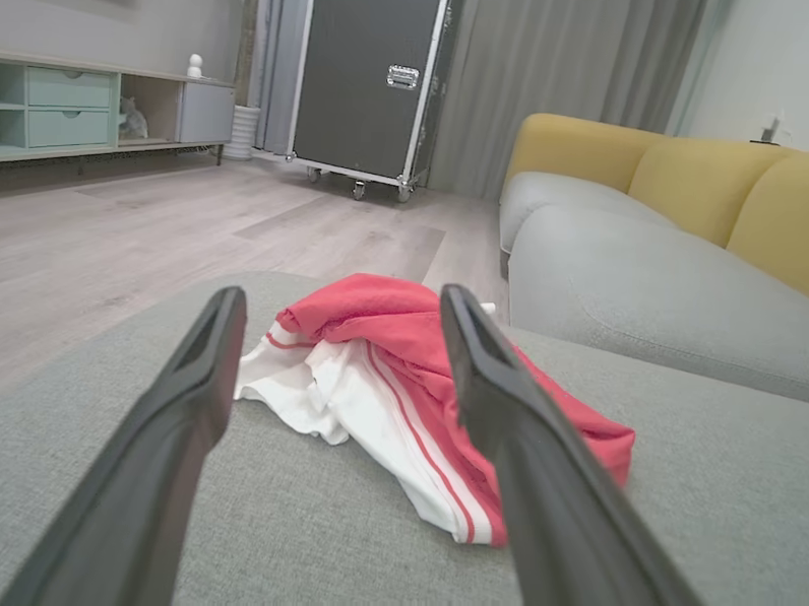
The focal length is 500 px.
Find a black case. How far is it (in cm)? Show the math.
Location: (376, 67)
Edges: (301, 57), (432, 78)
Size in pixels = √((432 - 301)² + (78 - 57)²) = 133 px
True size ≈ 70.9 cm
Depth = focal length × true size / size in pixels = 500 × 70.9 / 133 = 266.5 cm
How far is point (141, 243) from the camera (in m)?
1.59
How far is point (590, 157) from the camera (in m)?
2.63
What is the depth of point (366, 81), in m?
2.63
